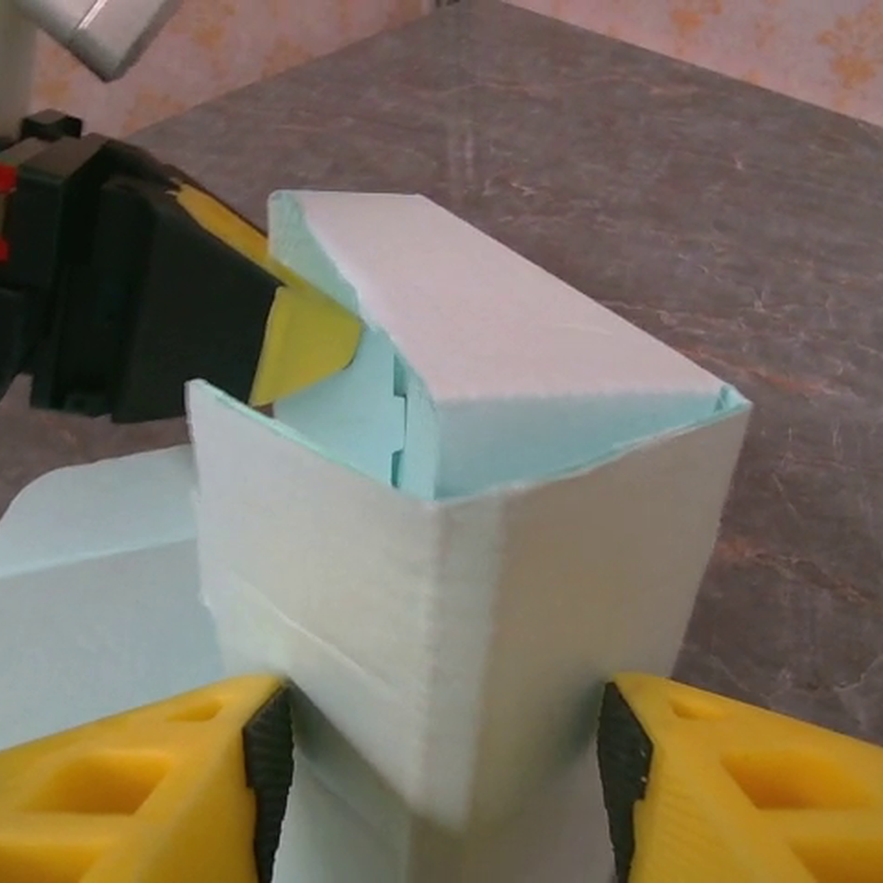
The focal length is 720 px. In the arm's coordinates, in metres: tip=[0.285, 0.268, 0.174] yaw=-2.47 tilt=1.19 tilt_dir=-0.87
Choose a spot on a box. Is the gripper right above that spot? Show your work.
Box: pixel (455, 552)
Going straight down, the gripper lands at: (446, 706)
Error right in the image ≈ 0.004 m
Error up in the image ≈ 0.000 m
Image right, in the arm's axes = (cos(yaw), sin(yaw)) = (cos(-2.47), sin(-2.47)) = (-0.783, -0.622)
Image up, in the arm's axes = (-sin(yaw), cos(yaw)) = (0.622, -0.783)
Move = error right × image right + error up × image up = 0.004 × (-0.783, -0.622) + 0.000 × (0.622, -0.783) = (-0.003, -0.002) m
New position = tip + move = (0.285, 0.268) + (-0.003, -0.002) = (0.282, 0.266) m
Distance to move = √((-0.003)² + (-0.002)²) = 0.004 m
Lined up (within 0.02 m)? 0.004 < 0.02, so yes
